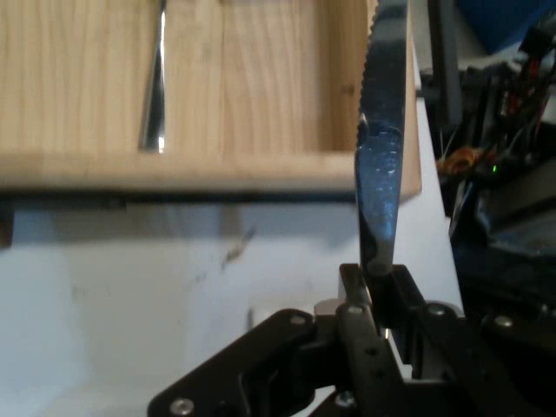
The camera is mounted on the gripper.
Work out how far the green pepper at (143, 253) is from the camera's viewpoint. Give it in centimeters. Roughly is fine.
Not visible

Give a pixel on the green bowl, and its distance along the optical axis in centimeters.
Green bowl not visible

